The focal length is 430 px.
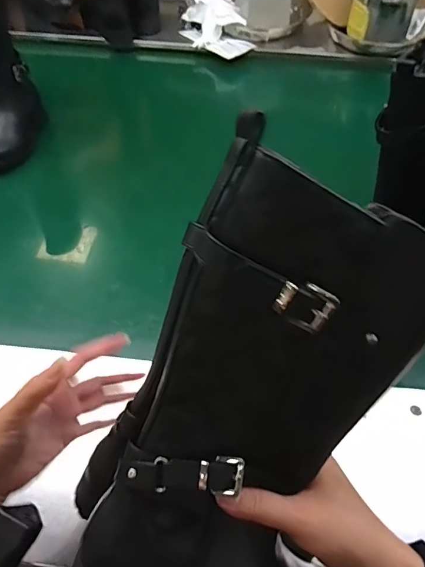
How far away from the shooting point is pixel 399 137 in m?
0.480

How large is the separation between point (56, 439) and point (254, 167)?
290mm

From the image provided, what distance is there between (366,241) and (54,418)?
0.289 metres

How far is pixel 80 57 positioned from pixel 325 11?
59.5 cm

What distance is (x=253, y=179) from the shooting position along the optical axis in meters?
0.216

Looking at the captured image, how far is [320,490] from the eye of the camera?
0.270m

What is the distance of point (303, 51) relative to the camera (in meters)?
1.137

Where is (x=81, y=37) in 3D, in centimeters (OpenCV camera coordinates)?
(-30.9, -57.2, 115.6)

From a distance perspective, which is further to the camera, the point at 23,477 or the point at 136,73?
the point at 136,73

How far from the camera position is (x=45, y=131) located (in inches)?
35.50

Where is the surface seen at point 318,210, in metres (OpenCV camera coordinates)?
(0.051, -0.033, 0.213)

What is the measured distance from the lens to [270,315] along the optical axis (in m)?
0.233

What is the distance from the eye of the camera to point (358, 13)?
1.055 m

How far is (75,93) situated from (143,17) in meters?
0.248

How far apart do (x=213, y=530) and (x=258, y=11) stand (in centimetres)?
109.8

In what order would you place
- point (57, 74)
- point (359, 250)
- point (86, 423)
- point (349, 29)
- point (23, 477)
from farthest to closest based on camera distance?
point (57, 74), point (349, 29), point (86, 423), point (23, 477), point (359, 250)

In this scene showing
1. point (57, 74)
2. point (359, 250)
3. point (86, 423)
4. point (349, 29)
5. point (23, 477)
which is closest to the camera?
point (359, 250)

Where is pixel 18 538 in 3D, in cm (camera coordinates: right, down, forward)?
(-14.5, 19.1, 30.6)

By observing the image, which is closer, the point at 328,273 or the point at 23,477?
the point at 328,273

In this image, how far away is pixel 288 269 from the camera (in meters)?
0.221

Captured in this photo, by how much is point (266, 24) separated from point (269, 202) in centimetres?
102.1

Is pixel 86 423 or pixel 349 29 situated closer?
pixel 86 423

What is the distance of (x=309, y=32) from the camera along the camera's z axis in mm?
1134
